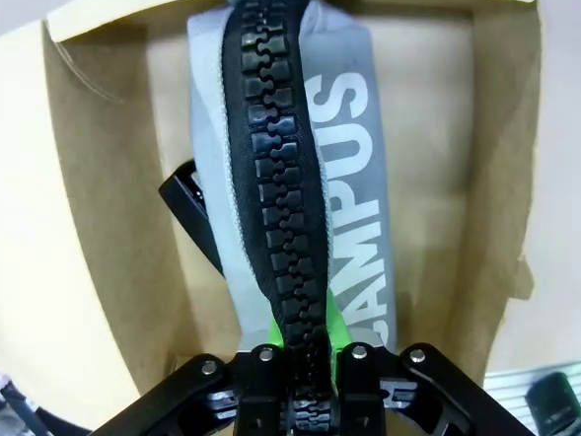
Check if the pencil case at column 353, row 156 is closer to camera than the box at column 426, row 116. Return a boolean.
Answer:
True
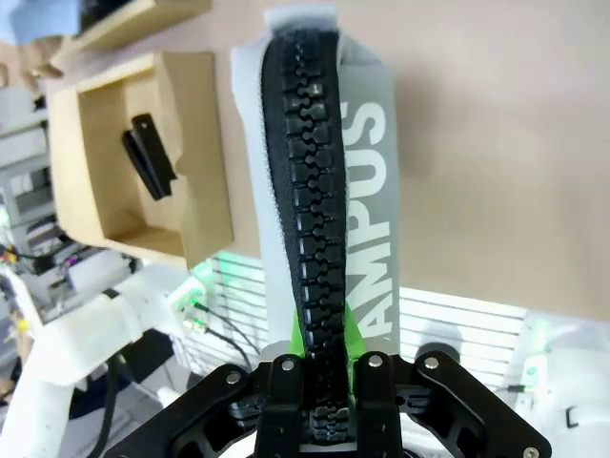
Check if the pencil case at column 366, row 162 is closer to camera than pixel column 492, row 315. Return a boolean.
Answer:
True
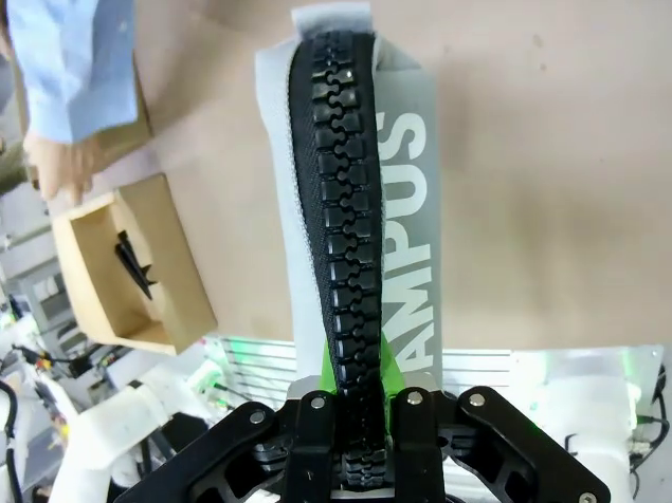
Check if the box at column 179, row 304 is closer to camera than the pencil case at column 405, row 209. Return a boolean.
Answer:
False
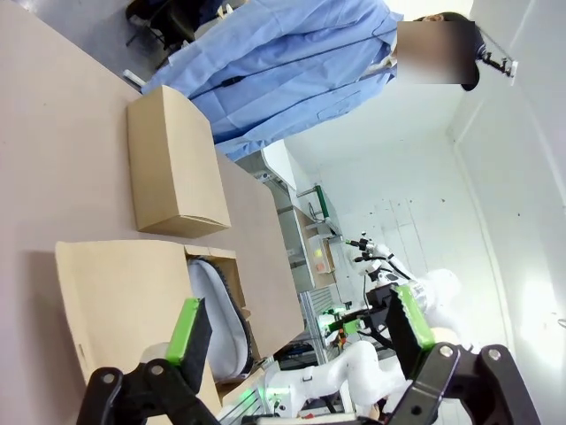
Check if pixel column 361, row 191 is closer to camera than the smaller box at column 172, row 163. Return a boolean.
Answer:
False
